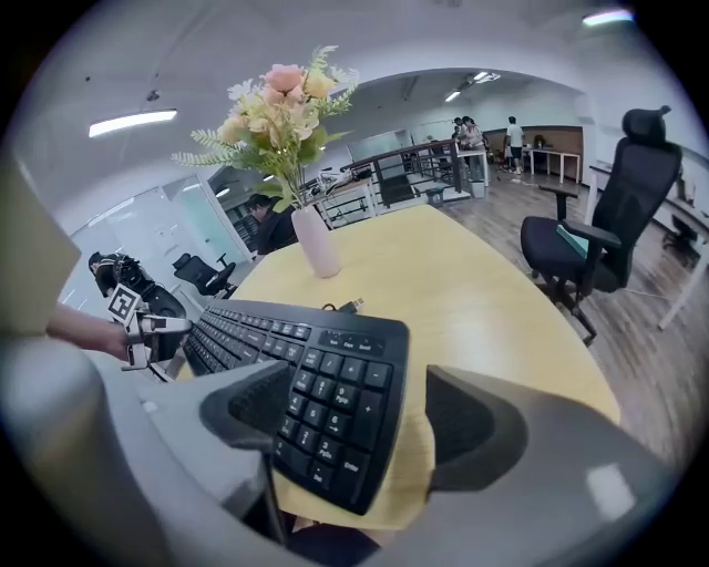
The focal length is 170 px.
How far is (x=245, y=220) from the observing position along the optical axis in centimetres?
366.7

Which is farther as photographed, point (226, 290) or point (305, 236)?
point (226, 290)

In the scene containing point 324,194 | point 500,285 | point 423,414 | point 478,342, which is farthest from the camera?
point 324,194

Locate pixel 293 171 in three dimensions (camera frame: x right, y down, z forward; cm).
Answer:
(-8.0, -14.5, 18.3)

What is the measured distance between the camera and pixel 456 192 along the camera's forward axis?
8.643ft

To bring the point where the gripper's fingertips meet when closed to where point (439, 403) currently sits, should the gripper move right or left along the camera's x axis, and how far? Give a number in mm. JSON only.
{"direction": "right", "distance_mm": 48}

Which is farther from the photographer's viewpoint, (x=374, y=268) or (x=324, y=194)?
(x=324, y=194)

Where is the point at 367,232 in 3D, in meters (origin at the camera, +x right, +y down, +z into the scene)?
(0.032, -0.140, 0.439)

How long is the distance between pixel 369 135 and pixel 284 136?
5.95 m

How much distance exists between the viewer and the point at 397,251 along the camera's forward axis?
314 millimetres

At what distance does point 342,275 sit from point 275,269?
9.80 inches

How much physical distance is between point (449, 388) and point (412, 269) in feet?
0.70

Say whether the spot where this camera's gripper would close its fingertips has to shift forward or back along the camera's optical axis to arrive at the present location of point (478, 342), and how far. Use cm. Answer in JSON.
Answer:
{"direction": "forward", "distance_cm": 3.2}

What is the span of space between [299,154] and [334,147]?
560.1 cm

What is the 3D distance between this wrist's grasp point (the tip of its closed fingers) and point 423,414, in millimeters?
83

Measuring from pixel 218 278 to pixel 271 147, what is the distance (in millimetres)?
2751

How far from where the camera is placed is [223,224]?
3.11m

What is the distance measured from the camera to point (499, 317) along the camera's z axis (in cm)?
14.8

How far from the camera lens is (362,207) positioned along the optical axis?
3.26 meters

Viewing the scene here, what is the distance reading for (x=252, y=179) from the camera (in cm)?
388.1

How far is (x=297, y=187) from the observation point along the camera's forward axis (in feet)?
0.72

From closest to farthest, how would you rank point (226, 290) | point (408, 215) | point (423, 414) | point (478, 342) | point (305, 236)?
1. point (423, 414)
2. point (478, 342)
3. point (305, 236)
4. point (408, 215)
5. point (226, 290)

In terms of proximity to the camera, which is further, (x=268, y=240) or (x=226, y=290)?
(x=226, y=290)

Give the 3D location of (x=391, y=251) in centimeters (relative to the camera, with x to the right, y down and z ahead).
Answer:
(7.0, -6.2, 31.9)

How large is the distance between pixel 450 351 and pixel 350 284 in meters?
0.18

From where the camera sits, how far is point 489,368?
0.12 meters

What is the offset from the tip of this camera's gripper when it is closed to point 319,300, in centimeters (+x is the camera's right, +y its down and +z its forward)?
(-5.2, -2.5, 16.6)
